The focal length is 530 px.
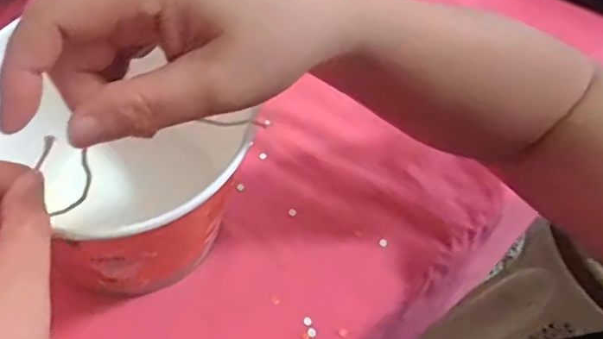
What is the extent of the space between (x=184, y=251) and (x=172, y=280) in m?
0.022

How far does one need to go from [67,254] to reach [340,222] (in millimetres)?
195

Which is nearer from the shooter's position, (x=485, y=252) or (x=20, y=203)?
(x=20, y=203)

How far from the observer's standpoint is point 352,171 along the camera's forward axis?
0.424 metres

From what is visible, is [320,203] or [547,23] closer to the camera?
[320,203]

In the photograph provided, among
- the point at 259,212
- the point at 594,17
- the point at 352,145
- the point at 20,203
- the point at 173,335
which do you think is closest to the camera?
the point at 20,203

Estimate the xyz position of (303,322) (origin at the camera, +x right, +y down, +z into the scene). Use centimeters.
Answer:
(-0.2, 9.7, 35.9)

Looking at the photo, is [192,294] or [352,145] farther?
[352,145]

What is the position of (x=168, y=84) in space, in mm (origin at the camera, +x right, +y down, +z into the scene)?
(-45, -28, 171)

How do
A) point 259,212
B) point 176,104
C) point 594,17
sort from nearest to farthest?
point 176,104 → point 259,212 → point 594,17

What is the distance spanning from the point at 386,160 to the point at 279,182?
0.281 ft

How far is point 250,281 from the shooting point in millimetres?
367

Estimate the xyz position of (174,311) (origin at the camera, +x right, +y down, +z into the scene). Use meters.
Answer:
(-0.085, 0.094, 0.348)

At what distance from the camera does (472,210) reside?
1.374 ft

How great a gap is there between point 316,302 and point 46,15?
270 mm

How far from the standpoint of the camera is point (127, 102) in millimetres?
168

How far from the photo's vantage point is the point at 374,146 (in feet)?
1.430

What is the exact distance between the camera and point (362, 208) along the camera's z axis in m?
0.409

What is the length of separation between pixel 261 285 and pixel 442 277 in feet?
0.411

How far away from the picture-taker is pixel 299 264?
0.378 metres

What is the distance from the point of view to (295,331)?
1.163 ft

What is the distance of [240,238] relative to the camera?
38.1 cm

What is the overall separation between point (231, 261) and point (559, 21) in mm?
416
